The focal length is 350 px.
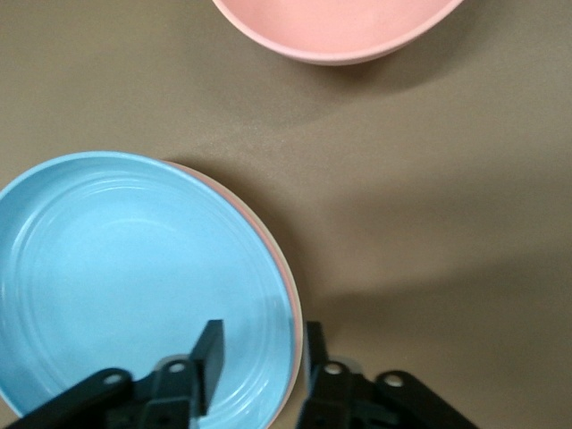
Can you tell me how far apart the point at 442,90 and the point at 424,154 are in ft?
0.116

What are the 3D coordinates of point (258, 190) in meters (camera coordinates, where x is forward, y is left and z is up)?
(0.215, 0.018, 0.016)

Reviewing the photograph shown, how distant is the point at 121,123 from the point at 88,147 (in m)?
0.031

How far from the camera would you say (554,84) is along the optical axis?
0.587ft

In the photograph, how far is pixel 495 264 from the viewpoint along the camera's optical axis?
193mm

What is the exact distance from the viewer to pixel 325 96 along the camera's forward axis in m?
0.200

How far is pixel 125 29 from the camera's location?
21.9cm

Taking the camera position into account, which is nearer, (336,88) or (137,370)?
(336,88)

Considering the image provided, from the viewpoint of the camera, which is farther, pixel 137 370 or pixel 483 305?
pixel 137 370

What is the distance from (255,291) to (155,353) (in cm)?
8.7

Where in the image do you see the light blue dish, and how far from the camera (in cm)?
(135, 278), 22.5 cm

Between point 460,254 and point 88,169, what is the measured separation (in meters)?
0.220

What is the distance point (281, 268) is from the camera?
0.189 meters

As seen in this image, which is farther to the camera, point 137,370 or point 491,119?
point 137,370

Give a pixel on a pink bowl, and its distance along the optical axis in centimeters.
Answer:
[340, 27], 18.3 centimeters

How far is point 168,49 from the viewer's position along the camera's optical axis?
0.214 m

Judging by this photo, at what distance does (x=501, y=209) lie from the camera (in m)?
0.190

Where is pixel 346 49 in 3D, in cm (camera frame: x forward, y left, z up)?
(17.8, -3.0, 8.6)

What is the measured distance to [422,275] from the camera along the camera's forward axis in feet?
0.662
